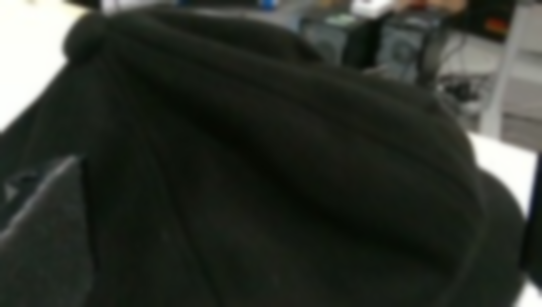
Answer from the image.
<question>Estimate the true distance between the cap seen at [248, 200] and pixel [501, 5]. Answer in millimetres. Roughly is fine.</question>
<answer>2714 millimetres</answer>
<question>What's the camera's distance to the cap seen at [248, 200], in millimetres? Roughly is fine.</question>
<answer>165 millimetres</answer>
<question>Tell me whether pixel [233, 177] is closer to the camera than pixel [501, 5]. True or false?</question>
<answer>True</answer>
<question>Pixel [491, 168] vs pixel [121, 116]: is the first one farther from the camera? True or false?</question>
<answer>True</answer>
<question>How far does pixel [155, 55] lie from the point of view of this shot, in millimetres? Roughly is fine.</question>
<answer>175 millimetres</answer>
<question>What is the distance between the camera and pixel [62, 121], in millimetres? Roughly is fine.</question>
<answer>183 millimetres</answer>
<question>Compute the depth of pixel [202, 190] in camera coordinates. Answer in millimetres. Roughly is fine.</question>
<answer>164 millimetres</answer>
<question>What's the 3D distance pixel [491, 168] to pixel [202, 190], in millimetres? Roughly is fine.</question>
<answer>262 millimetres</answer>
